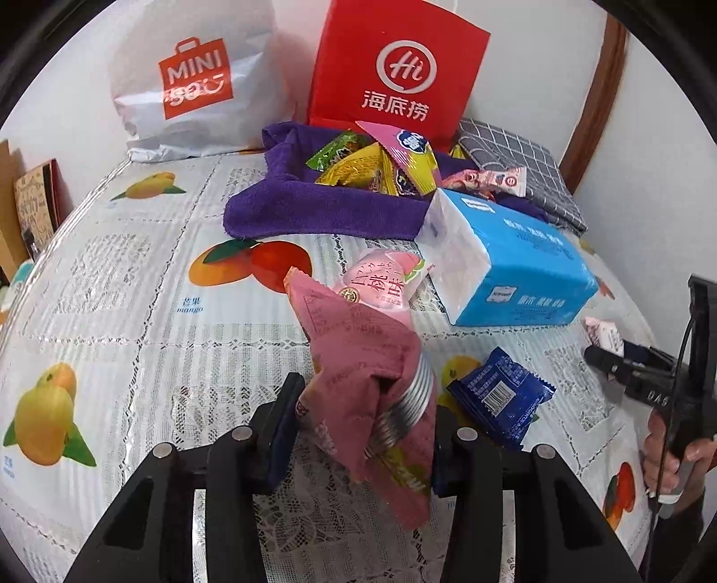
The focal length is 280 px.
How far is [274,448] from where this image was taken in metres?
0.069

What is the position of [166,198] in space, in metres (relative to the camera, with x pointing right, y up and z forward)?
(-0.178, 0.107, 0.201)

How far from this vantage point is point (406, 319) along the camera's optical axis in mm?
150

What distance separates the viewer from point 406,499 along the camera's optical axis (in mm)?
73

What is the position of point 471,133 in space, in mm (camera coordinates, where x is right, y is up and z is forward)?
(222, 333, 404)

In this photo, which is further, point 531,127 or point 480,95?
point 531,127

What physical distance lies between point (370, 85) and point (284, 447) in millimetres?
399

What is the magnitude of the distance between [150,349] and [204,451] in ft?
0.267

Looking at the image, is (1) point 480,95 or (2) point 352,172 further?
(1) point 480,95

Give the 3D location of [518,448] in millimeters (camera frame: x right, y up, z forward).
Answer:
(86, -71, 112)

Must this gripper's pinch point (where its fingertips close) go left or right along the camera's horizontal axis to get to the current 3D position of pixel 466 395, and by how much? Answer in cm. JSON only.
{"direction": "right", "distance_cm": 5.9}

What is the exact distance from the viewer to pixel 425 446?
73 millimetres

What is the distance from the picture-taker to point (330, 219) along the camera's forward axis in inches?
7.84

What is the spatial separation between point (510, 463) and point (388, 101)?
408 mm

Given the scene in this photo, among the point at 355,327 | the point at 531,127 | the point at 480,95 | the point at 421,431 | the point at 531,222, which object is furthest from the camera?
the point at 531,127

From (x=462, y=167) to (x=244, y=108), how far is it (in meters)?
0.324

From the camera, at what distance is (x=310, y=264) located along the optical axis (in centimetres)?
18.3

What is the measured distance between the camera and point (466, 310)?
161 millimetres

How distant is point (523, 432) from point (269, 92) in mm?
408

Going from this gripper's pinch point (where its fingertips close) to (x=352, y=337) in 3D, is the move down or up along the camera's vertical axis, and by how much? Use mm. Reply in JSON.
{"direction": "up", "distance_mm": 26}

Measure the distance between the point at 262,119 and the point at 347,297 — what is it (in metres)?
0.287

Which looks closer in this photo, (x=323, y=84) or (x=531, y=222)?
(x=531, y=222)

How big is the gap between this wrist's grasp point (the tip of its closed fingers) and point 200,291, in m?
0.104

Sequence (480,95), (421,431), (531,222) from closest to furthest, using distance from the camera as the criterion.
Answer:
1. (421,431)
2. (531,222)
3. (480,95)

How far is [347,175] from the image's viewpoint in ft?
0.635

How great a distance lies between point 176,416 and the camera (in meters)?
0.100

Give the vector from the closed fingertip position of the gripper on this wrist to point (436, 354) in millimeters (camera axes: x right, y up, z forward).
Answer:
(50, 10, 26)
